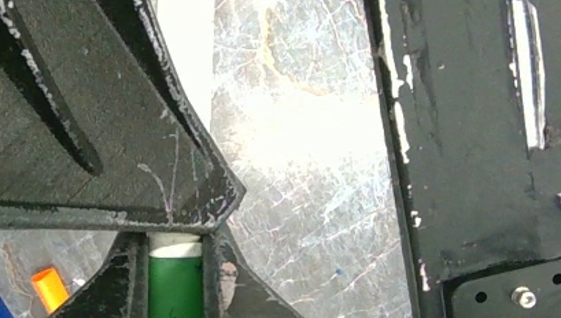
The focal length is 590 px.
Which is nearer to the camera, would you say: pixel (80,189) or pixel (471,155)? Tell me briefly. From the camera's viewpoint, the closer of pixel (80,189) and pixel (471,155) is pixel (80,189).
What's the distance to pixel (195,59) from the camera position? (in centimeters) Tell me briefly. The distance between the lens and pixel (195,59) is 11.8 centimetres.
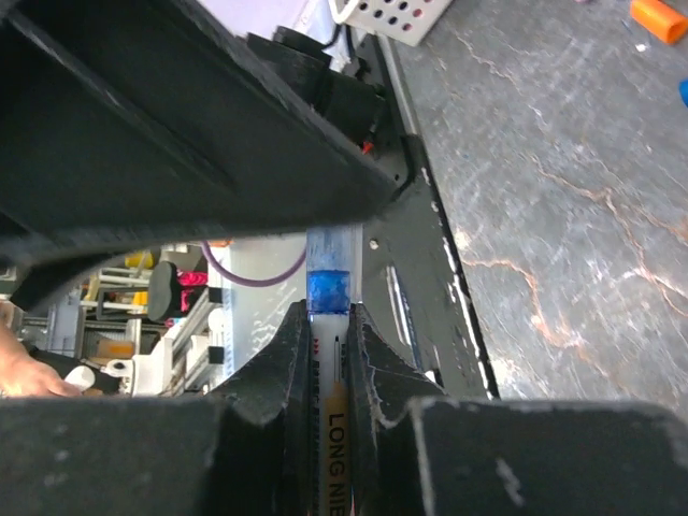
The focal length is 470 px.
Which is nearer to the camera, would you say: pixel (69,77) or pixel (324,55)? Tell me briefly. From the camera's viewpoint, the closer of pixel (69,77) and pixel (324,55) is pixel (69,77).
What's the distance to pixel (325,186) from the camera position? (in centimeters) Tell me briefly. The distance between the lens and pixel (325,186) is 10.3 centimetres.
